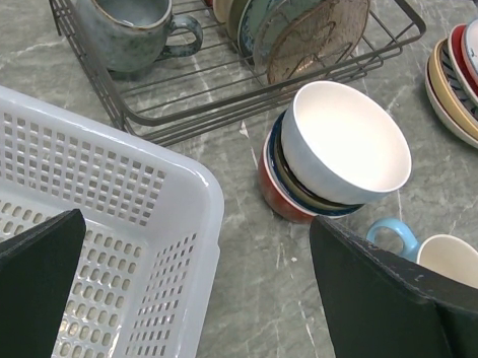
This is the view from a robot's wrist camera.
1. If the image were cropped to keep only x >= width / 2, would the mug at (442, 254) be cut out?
no
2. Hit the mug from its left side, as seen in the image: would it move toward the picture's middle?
no
